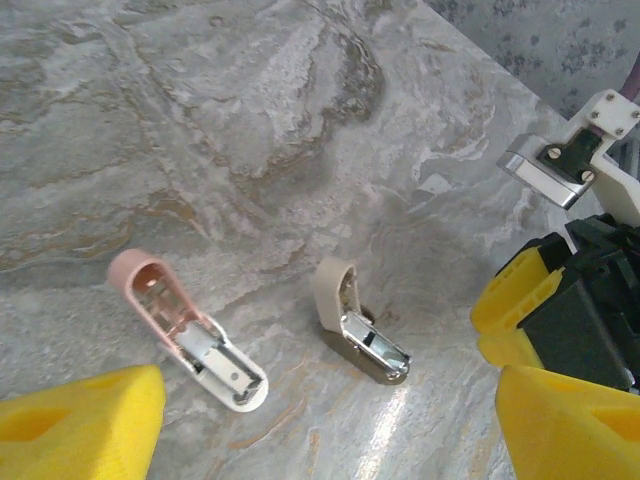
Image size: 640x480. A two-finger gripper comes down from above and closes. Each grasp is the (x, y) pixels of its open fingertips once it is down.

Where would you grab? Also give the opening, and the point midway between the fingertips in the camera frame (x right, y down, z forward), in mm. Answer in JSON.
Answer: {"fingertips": [[162, 380], [226, 308]], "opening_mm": 50, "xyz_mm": [-70, 55, 213]}

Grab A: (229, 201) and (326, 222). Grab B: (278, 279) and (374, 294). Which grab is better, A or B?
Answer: B

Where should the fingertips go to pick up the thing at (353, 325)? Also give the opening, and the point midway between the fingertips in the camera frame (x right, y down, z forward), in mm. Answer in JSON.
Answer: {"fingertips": [[310, 347], [370, 265]], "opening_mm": 66, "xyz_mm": [10, 37, 233]}

